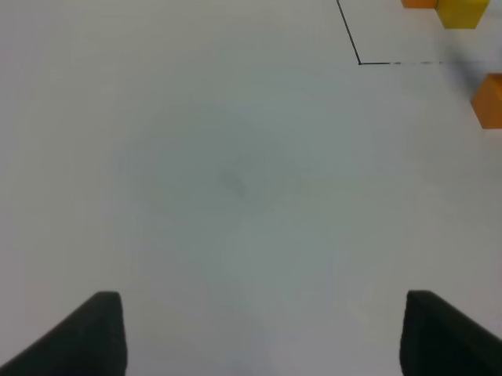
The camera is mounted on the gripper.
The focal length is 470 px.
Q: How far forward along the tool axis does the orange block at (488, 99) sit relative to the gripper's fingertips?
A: Approximately 0.361 metres.
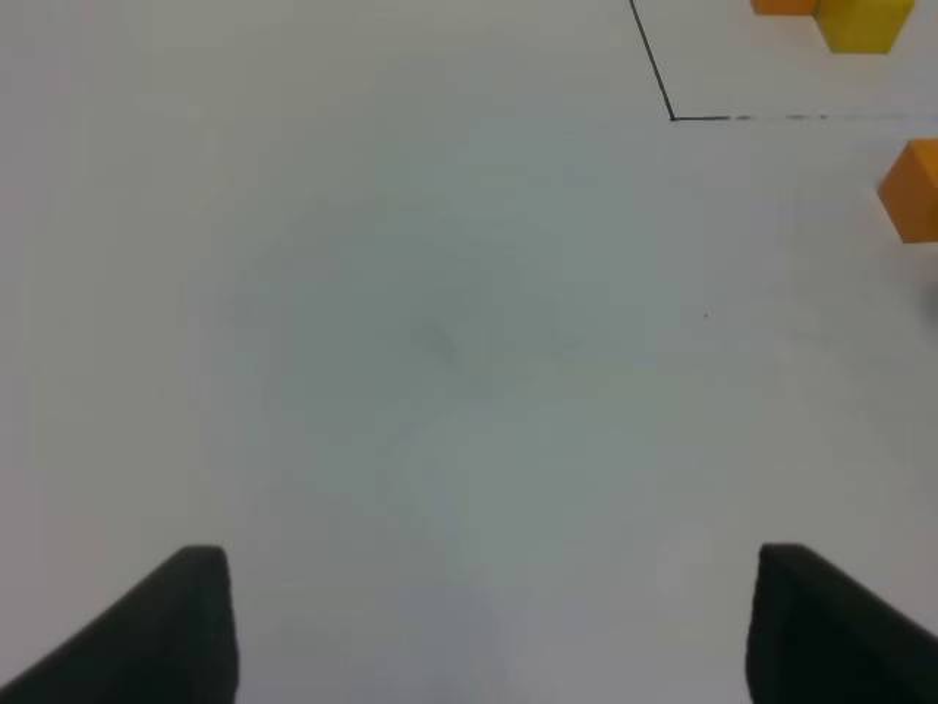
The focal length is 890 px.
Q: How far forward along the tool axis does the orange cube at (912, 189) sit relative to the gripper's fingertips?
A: Approximately 0.360 metres.
